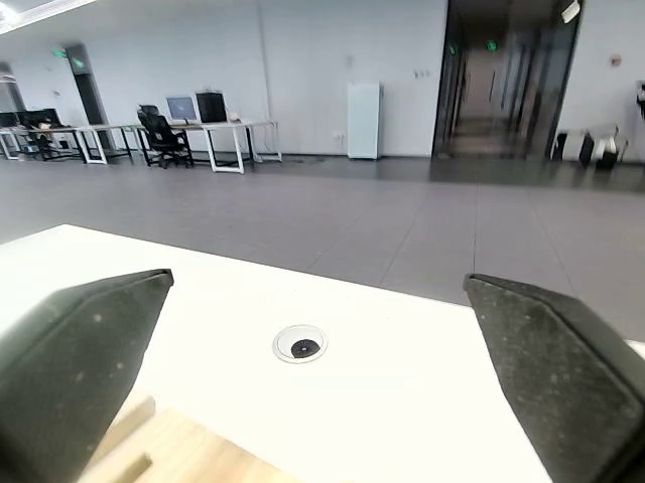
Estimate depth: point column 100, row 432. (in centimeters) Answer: Approximately 6.4 cm.
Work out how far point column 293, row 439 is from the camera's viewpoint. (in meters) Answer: Its depth is about 0.220 m.
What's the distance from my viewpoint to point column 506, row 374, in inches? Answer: It's roughly 3.0 in from the lens.
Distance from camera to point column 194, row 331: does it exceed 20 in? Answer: nope
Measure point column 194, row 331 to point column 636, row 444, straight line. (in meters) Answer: About 0.350 m.
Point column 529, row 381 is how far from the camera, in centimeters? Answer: I'd estimate 6.8 cm.
